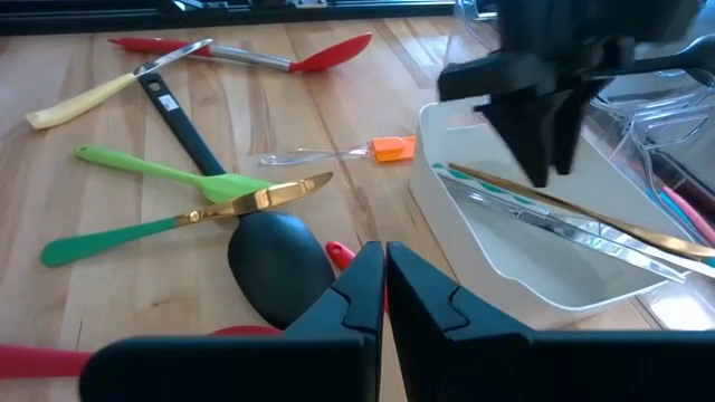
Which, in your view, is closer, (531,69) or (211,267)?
(531,69)

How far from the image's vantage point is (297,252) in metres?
0.279

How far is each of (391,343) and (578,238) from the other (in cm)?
15.5

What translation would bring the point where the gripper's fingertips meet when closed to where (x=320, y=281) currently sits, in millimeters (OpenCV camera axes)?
(-37, 45, 166)

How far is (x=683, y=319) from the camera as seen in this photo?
29.8 cm

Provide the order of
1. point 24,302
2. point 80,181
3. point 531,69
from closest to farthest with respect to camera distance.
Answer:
point 531,69 < point 24,302 < point 80,181

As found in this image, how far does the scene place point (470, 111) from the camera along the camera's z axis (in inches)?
13.46

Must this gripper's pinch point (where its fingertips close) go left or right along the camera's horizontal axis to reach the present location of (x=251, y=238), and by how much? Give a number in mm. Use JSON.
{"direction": "left", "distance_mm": 89}

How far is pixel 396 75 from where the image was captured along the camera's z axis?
0.494m

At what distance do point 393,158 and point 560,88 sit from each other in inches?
7.19

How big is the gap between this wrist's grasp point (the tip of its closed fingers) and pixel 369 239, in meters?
0.210

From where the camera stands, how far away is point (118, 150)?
0.355m

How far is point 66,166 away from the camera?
1.097ft

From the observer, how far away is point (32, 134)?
13.99 inches

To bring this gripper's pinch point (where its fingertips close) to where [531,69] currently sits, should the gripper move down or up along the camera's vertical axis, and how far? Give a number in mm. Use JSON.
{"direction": "up", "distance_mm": 89}

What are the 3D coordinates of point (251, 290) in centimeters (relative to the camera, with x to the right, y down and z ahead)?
(-7.5, 6.6, 26.2)

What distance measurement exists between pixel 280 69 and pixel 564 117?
1.105 feet

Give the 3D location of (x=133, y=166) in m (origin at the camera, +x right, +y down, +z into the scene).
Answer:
(-0.205, -0.029, 0.334)

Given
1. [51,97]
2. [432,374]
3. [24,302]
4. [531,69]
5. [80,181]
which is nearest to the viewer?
[432,374]

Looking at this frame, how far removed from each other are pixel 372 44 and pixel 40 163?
1.409ft

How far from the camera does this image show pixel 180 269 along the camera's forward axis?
281mm

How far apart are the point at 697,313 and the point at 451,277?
21.0cm

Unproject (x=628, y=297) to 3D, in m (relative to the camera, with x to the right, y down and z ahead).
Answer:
(0.167, 0.061, 0.220)

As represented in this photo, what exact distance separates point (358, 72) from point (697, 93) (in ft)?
1.231

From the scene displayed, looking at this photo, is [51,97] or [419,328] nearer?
[419,328]

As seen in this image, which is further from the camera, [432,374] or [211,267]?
[211,267]

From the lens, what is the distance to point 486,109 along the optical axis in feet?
0.856
